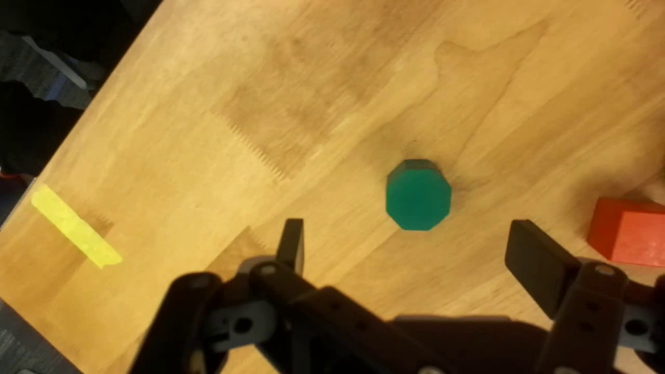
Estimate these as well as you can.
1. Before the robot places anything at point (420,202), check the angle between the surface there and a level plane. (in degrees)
2
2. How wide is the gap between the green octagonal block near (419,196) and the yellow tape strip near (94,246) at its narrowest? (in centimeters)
23.0
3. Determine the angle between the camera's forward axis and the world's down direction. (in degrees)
17
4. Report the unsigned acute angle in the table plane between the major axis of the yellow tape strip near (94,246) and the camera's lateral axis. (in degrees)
44
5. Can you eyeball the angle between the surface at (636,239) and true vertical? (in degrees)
87
